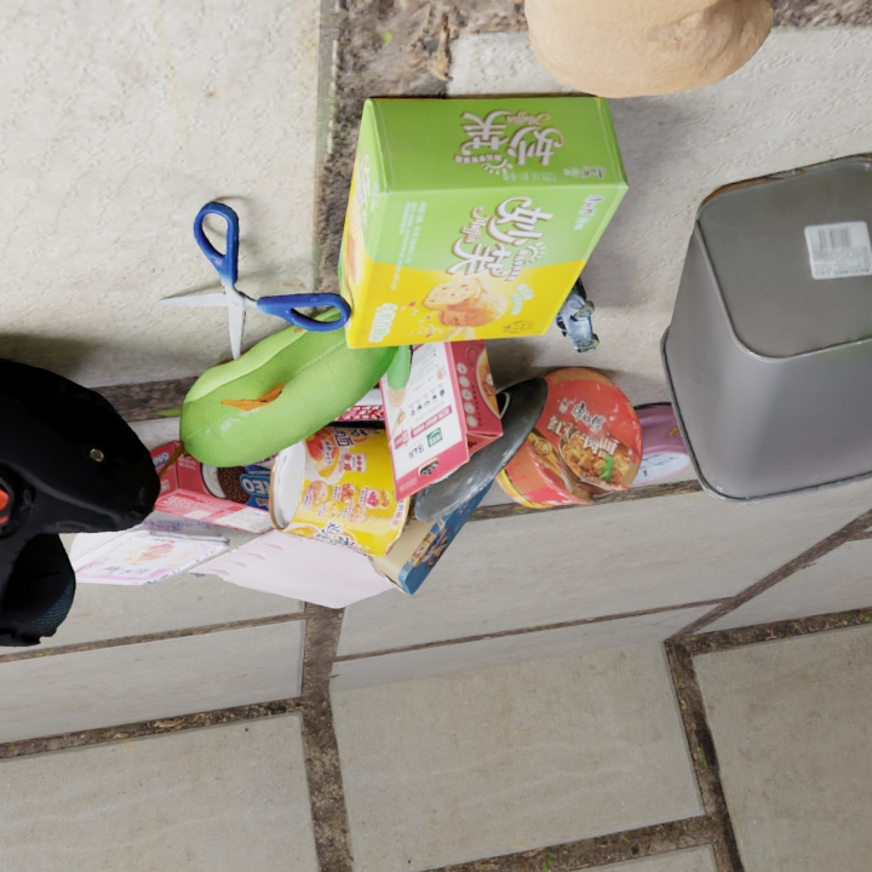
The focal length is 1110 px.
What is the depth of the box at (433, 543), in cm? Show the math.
Opposite edges: (494, 478), (405, 592)
Real size: about 16.2 cm
Size in pixels = sqrt((494 - 405)^2 + (592 - 478)^2) = 145 px
Distance from the camera = focal length * real size / size in pixels = 1110 * 16.2 / 145 = 124.0 cm
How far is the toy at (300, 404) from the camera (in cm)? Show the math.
Opposite edges: (190, 455), (395, 346)
Real size: about 18.7 cm
Size in pixels = sqrt((395 - 190)^2 + (455 - 346)^2) = 232 px
Distance from the camera = focal length * real size / size in pixels = 1110 * 18.7 / 232 = 89.5 cm
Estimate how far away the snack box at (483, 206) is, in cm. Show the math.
Opposite edges: (349, 190), (628, 190)
Real size: about 18.9 cm
Size in pixels = 628 - 349 = 279 px
Distance from the camera = focal length * real size / size in pixels = 1110 * 18.9 / 279 = 75.2 cm
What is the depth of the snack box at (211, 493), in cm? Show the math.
Opposite edges: (151, 455), (269, 481)
Real size: about 12.8 cm
Size in pixels = sqrt((269 - 151)^2 + (481 - 455)^2) = 121 px
Distance from the camera = focal length * real size / size in pixels = 1110 * 12.8 / 121 = 117.4 cm
